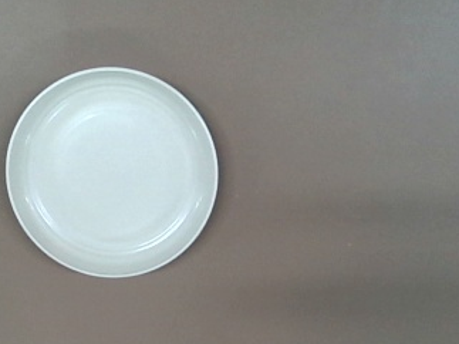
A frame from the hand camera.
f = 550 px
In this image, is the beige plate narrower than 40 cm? Yes.
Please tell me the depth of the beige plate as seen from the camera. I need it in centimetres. Around 53.7 cm.
